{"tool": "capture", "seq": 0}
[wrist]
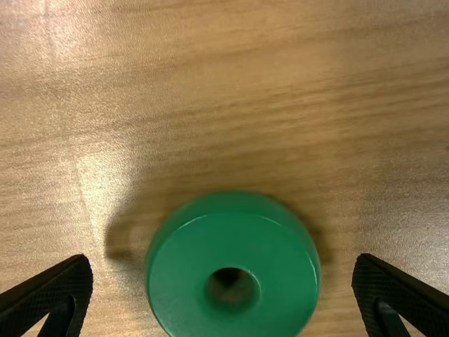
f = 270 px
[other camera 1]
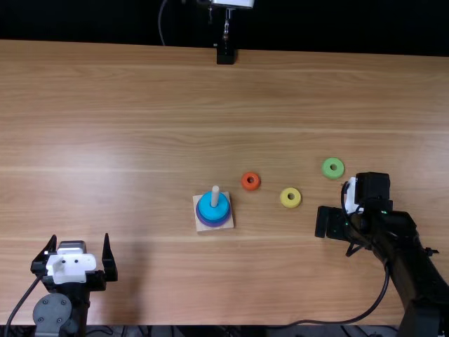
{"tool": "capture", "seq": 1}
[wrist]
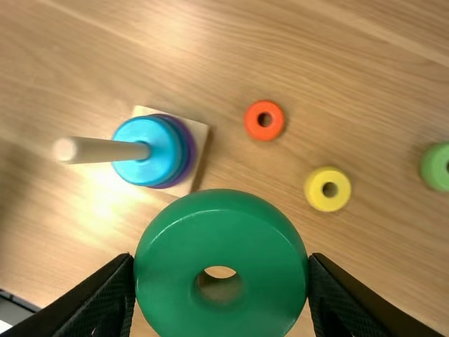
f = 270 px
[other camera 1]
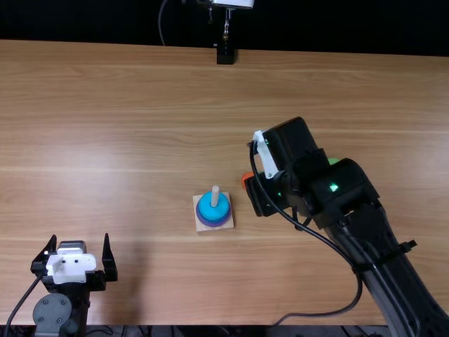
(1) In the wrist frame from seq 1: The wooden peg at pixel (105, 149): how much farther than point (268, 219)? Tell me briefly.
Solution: The wooden peg at pixel (105, 149) is farther by 7.8 cm.
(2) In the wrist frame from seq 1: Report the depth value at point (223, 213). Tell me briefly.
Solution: Point (223, 213) sits about 8.0 cm away.
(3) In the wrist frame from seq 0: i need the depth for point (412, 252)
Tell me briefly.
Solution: The camera is 10.2 cm from point (412, 252).
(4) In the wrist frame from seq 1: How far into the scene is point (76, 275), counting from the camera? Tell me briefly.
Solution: Somewhere near 33.0 cm.
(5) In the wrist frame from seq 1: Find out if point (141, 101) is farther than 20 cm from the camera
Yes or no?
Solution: Yes
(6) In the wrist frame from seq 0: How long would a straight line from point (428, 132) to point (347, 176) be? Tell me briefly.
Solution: About 3.1 cm, straight-line.
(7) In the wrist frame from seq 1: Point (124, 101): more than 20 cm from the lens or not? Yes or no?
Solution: Yes
